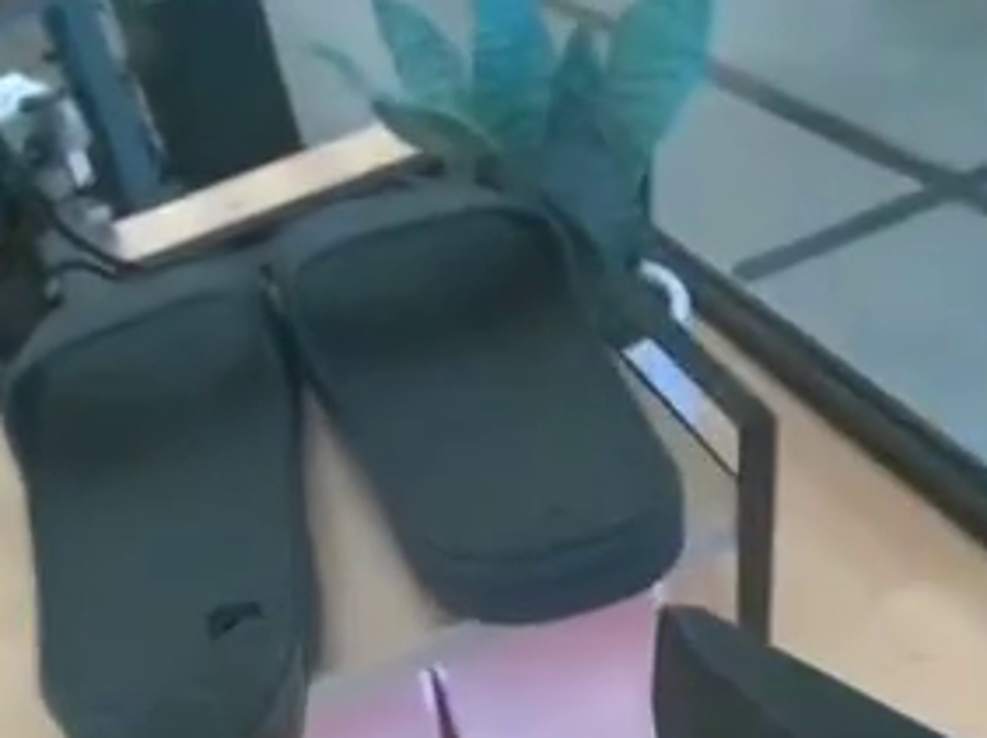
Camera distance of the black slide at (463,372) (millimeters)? 343 mm
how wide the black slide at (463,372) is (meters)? 0.082 m
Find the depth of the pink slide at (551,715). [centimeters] 42.3 cm
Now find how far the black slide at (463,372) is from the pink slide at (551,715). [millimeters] 151 mm
